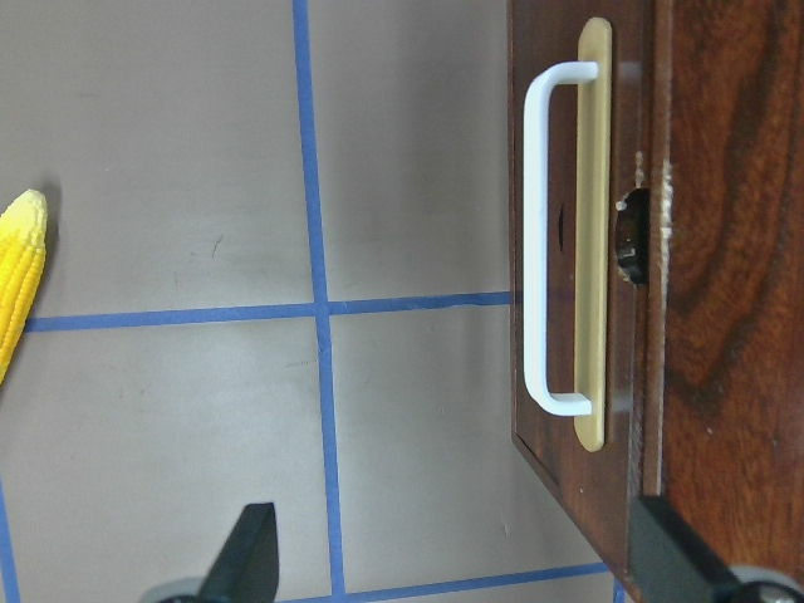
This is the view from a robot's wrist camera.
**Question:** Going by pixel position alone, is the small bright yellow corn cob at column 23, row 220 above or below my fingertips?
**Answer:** above

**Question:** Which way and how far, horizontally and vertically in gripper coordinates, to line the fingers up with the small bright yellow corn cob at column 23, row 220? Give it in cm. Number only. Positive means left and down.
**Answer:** [+25.8, -8.6]

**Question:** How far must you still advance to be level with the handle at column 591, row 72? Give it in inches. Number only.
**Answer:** 4.8

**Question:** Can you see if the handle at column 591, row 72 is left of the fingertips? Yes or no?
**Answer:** no

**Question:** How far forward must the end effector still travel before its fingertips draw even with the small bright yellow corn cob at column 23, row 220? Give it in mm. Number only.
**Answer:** 219

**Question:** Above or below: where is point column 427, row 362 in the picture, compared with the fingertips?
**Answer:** above

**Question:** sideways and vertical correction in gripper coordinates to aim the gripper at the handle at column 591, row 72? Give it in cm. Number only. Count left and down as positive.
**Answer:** [-7.1, -15.0]

